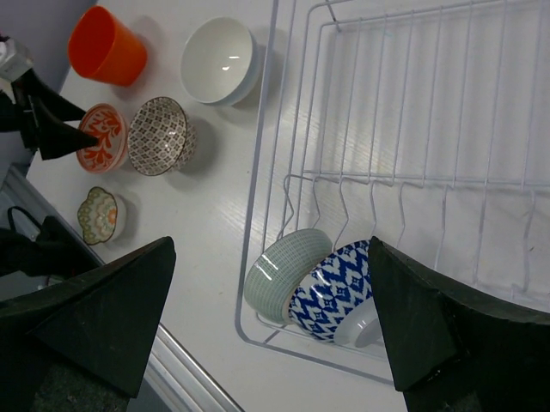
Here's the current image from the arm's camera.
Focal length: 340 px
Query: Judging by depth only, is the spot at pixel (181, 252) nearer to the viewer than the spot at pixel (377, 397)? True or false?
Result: False
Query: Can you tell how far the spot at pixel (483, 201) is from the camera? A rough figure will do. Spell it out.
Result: Thirty-five centimetres
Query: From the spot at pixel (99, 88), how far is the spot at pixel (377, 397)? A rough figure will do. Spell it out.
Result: Sixty-nine centimetres
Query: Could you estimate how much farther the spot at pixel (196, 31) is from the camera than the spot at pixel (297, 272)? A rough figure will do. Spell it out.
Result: Fifteen centimetres
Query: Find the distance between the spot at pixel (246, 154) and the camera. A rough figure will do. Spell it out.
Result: Forty-nine centimetres
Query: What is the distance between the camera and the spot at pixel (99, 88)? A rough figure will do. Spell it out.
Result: Sixty-five centimetres
